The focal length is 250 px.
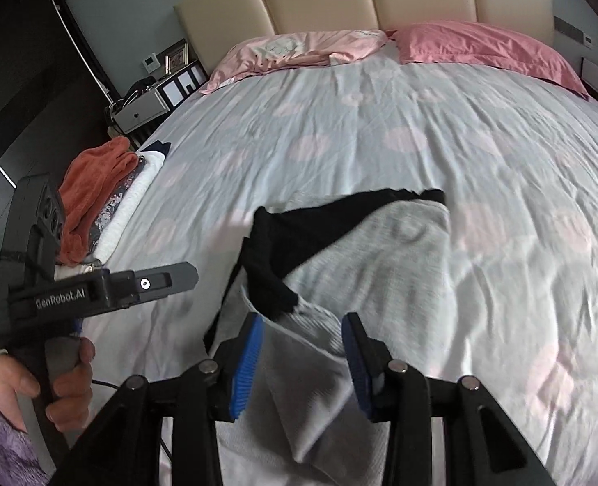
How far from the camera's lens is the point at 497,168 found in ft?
0.81

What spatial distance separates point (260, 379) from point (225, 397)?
0.487 feet

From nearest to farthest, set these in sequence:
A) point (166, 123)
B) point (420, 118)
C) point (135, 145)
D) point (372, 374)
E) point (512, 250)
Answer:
point (372, 374) < point (512, 250) < point (420, 118) < point (166, 123) < point (135, 145)

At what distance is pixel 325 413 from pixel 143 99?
1402mm

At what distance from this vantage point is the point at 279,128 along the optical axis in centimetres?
44.6

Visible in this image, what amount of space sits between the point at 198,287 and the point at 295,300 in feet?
0.47

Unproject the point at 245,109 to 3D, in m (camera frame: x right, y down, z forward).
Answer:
(-0.137, -0.339, 0.566)

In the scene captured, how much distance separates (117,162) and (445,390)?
603 mm

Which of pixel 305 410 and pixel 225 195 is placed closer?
pixel 305 410

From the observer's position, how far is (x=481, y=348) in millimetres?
150

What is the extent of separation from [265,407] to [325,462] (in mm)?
71

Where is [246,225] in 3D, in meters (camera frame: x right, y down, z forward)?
(-0.065, -0.022, 0.309)

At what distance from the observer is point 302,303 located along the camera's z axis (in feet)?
0.61

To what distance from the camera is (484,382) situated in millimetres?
134

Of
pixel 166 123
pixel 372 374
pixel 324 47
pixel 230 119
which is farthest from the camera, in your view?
pixel 166 123

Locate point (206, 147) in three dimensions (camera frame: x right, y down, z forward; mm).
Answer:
(-204, -212, 501)

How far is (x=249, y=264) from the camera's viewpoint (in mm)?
218

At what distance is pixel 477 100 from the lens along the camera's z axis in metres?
0.35

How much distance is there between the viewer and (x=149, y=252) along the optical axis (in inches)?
13.59

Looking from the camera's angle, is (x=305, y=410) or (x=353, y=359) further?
(x=305, y=410)

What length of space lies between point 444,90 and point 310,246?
1.543ft

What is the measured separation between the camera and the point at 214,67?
104.5cm

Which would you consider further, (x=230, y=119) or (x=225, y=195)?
(x=230, y=119)
